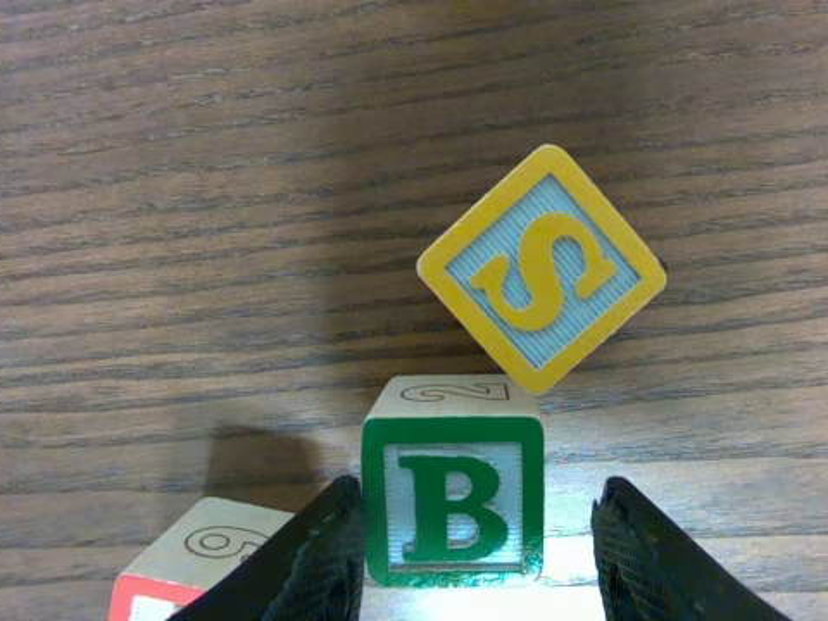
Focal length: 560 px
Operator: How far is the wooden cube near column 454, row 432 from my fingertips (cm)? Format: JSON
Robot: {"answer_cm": 1.5}
